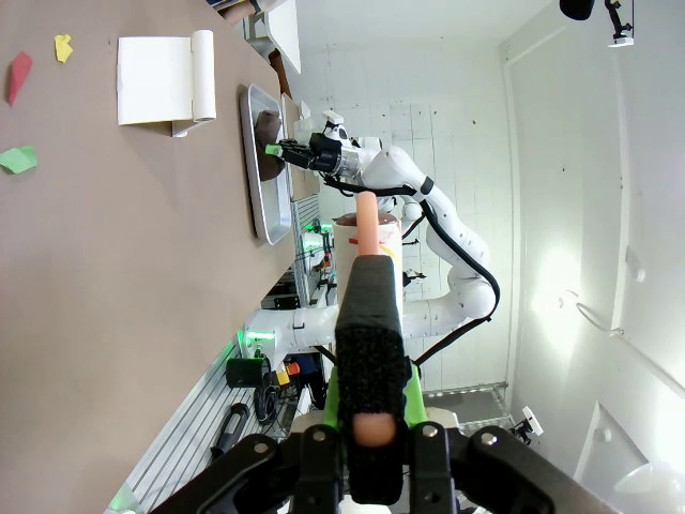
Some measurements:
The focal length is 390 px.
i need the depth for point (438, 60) approximately 138.3 inches
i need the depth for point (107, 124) approximately 12.8 inches
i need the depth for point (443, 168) approximately 147.9 inches
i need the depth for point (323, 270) approximately 105.3 inches
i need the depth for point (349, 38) approximately 137.2 inches
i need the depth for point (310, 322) approximately 42.6 inches
